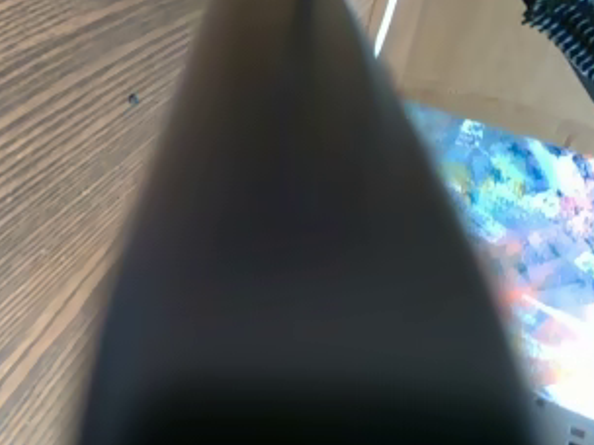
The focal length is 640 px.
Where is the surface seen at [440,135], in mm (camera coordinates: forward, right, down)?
(977, 211, -131)

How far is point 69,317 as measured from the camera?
8.90 inches

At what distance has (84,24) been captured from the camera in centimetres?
17.3

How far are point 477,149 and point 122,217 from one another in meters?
0.821

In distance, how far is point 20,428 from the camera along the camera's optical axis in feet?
0.723

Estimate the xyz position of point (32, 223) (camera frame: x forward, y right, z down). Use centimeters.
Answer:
(18.2, -7.9, 0.0)

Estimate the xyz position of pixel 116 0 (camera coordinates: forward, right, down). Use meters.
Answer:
(0.183, -0.054, -0.067)

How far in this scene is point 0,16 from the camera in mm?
140

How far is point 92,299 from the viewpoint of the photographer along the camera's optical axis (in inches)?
9.37

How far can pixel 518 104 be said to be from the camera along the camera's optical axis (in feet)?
3.018

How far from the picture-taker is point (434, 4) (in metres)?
0.851

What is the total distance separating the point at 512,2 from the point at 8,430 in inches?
31.61

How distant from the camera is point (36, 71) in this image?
159mm

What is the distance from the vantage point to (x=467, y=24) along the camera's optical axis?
85.9 cm

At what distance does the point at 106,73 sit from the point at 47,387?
11.9cm
